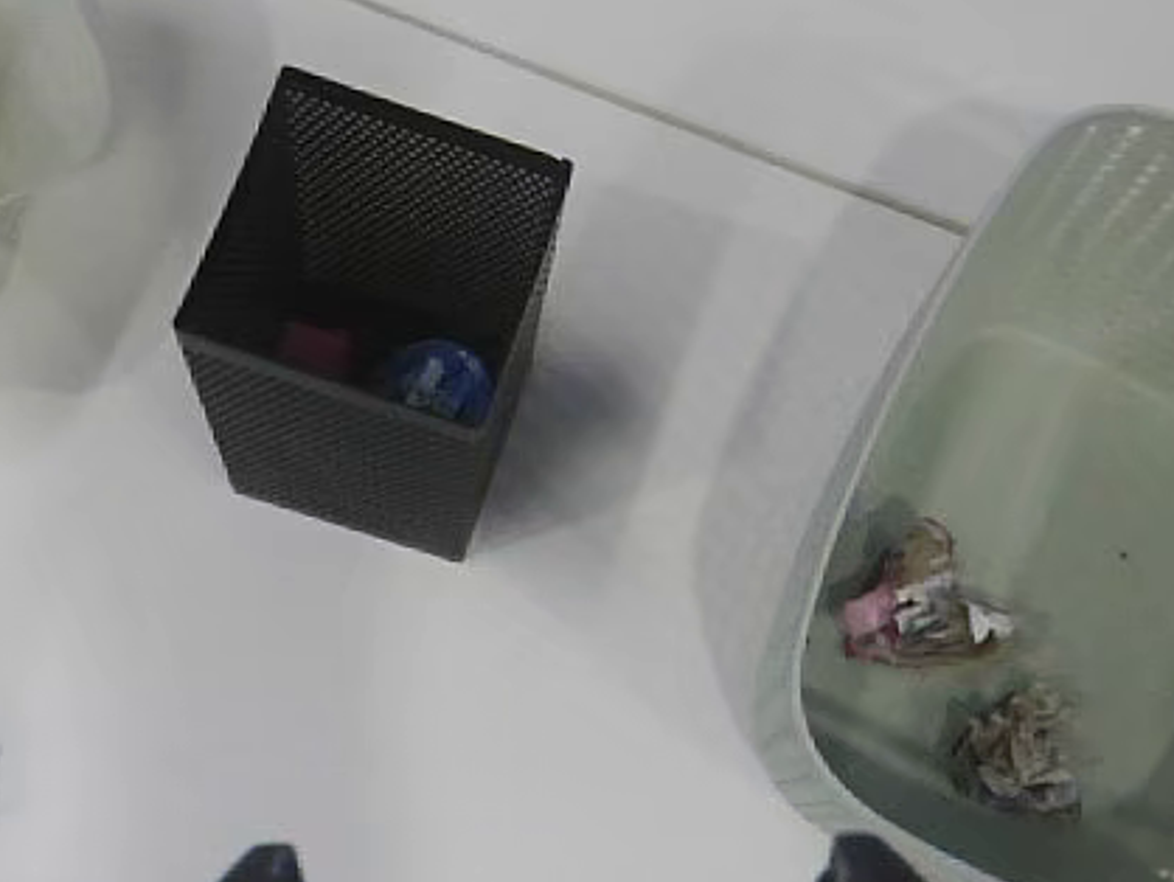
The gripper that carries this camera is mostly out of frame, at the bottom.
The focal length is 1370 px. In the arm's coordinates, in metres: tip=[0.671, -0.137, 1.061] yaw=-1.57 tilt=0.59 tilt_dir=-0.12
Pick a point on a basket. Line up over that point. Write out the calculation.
Basket: at (380, 220)
Where the gripper would land: (458, 836)
Gap right in the picture: about -0.022 m
Gap up in the picture: about 0.162 m
Picture right, in the arm's axes = (cos(yaw), sin(yaw)) = (cos(-1.57), sin(-1.57)) = (0.001, -1.000)
Picture up, in the arm's axes = (-sin(yaw), cos(yaw)) = (1.000, 0.001)
Move = gap right * picture right + gap up * picture up = -0.022 * (0.001, -1.000) + 0.162 * (1.000, 0.001) = (0.162, 0.022) m
Target = tip + move = (0.671, -0.137) + (0.162, 0.022) = (0.833, -0.115) m
Distance to move = sqrt(0.162^2 + 0.022^2) = 0.163 m
Already lined up (within 0.02 m)? 0.163 >= 0.02, so no
